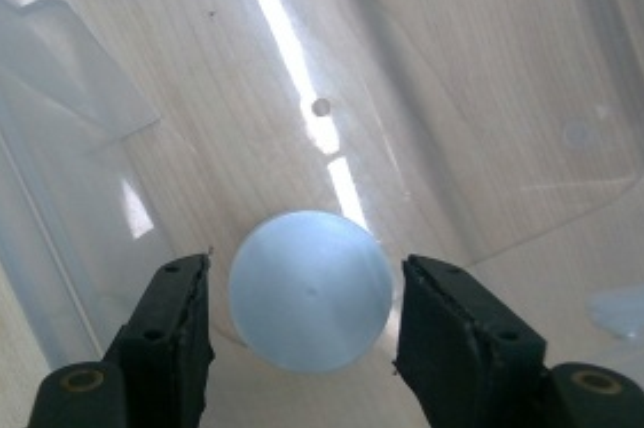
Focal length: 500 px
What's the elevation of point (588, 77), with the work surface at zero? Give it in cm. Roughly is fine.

0 centimetres

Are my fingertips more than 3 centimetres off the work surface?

Yes

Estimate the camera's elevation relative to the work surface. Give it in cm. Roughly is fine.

18 centimetres

